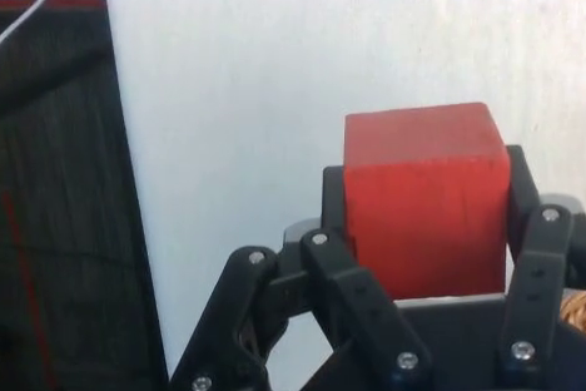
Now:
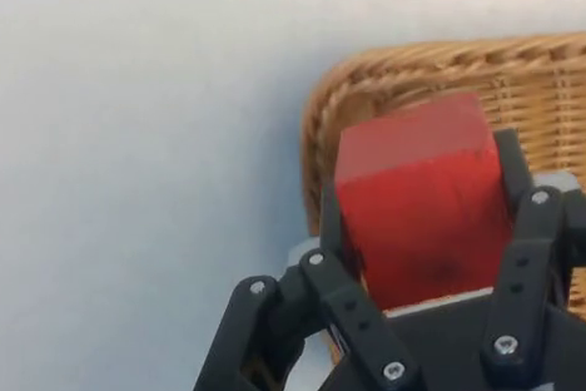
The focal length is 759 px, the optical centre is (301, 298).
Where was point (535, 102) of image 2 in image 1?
out of view
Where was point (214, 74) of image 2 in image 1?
hidden
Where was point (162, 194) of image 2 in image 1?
hidden
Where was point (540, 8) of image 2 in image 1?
out of view
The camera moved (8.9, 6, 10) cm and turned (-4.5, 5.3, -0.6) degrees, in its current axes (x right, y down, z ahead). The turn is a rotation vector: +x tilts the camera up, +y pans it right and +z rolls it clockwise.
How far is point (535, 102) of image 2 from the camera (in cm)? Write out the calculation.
Match in image 1: out of view, so can't triangulate
Depth by eye ≈ 34.9 cm
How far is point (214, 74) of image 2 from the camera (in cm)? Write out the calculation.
Match in image 1: hidden, so can't triangulate
Depth by eye ≈ 37.1 cm
